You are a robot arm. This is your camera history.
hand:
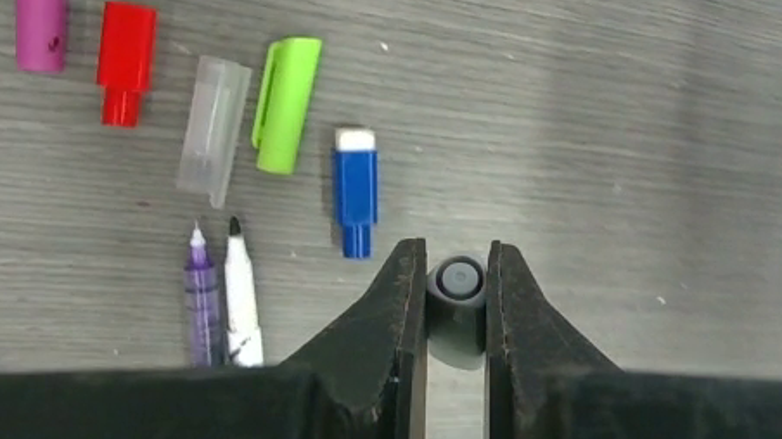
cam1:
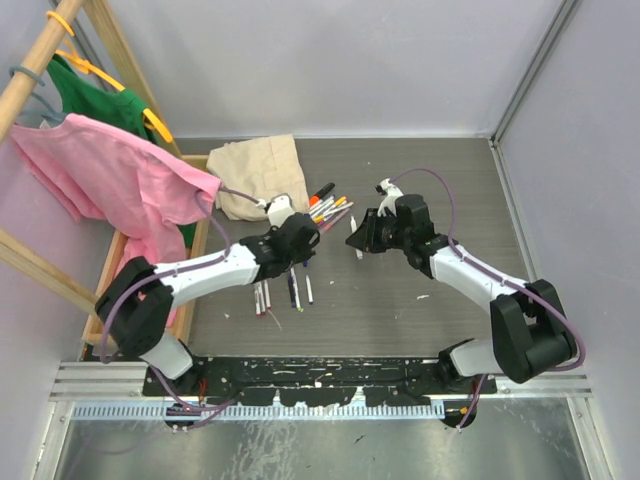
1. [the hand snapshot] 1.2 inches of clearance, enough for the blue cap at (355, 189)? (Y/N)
Y
